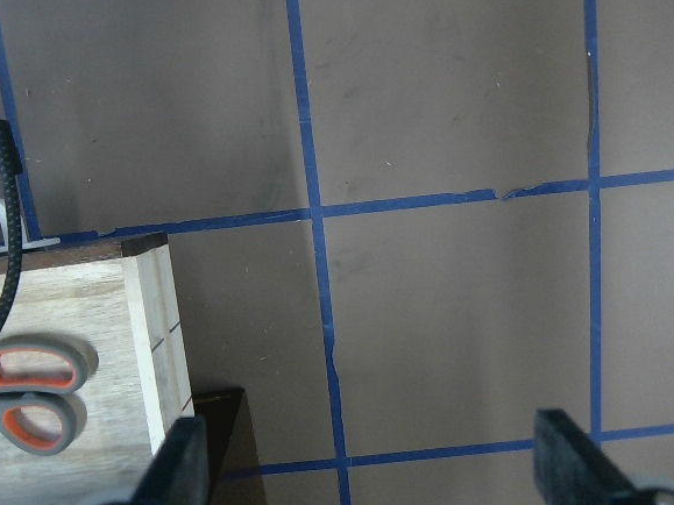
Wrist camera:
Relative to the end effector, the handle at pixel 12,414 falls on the left.
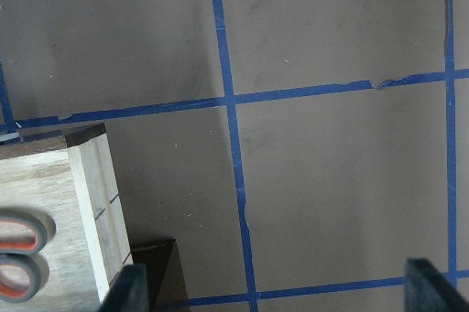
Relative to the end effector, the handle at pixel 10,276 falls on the left.
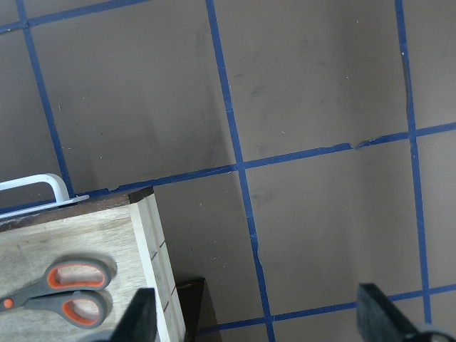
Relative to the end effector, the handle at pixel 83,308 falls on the left.
